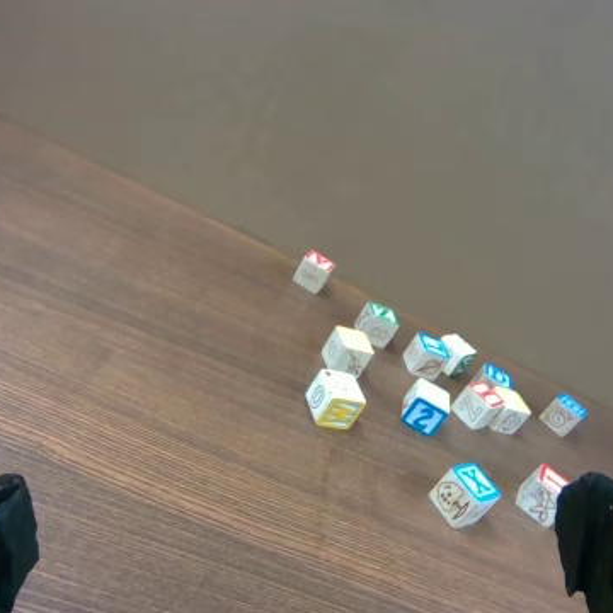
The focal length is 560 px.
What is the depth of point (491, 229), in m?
0.603
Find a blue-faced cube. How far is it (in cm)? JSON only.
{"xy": [465, 492], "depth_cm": 37.3}
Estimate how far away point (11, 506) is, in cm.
8.8
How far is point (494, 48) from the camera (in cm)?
52.0
